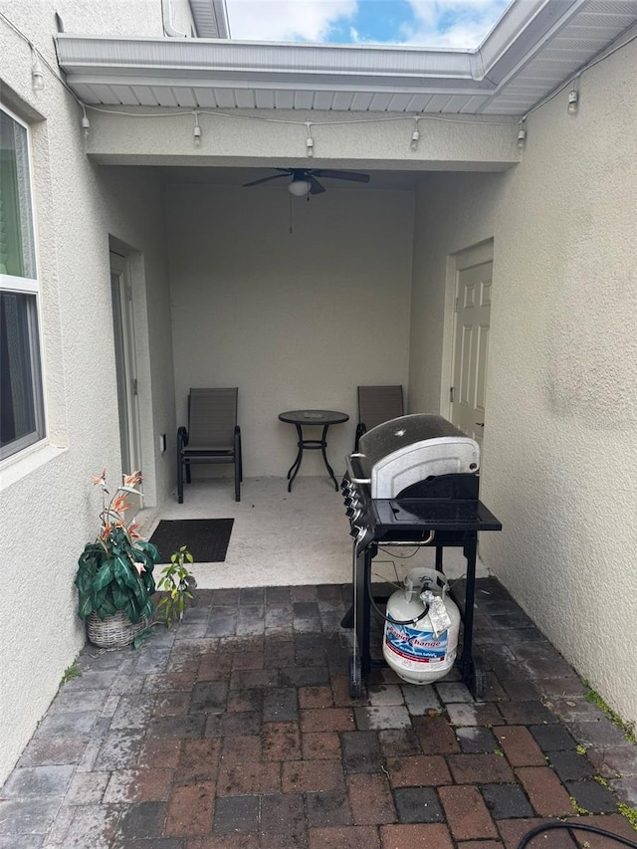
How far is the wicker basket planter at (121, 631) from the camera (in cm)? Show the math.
Endpoints: (86, 632), (148, 626)
Physical size ≈ 29.4 cm
Size in the image = √((148 − 86)² + (632 − 626)²) = 62 px
Focal length ≈ 550 px
Depth = focal length × physical size / size in the image = 550 × 29.4 / 62 = 260.8 cm
